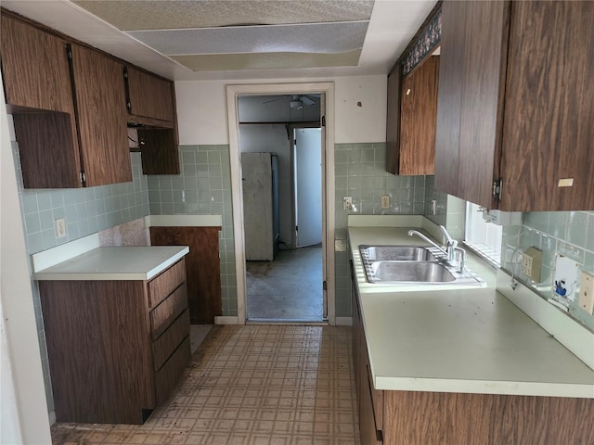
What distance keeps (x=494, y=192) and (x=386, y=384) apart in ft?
1.97

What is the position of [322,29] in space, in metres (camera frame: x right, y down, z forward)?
(0.13, -0.96, 1.92)

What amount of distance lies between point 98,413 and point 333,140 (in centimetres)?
249

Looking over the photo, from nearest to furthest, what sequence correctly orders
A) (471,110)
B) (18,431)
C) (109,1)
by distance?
(18,431) < (471,110) < (109,1)

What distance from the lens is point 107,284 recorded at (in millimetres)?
2111

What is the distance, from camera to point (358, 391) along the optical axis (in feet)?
7.02

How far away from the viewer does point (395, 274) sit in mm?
2316

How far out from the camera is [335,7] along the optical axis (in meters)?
1.65

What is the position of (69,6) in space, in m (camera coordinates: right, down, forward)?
(-0.95, -0.90, 1.62)

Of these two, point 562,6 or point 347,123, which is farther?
point 347,123

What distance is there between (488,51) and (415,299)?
985mm

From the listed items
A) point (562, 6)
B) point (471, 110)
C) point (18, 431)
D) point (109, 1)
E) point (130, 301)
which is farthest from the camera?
point (130, 301)

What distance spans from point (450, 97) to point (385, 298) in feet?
2.71

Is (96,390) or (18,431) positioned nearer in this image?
(18,431)

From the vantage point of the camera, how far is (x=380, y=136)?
3.20 meters

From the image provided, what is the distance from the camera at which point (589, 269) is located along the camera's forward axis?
1101mm

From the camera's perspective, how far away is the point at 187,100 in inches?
129

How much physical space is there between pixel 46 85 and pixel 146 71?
1.04 metres

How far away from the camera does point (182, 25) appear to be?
1844mm

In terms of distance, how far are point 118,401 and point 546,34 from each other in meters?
2.53

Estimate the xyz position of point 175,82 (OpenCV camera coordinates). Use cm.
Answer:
(-101, -117, 326)

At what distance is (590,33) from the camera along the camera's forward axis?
916 mm

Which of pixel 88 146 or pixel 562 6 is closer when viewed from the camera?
pixel 562 6
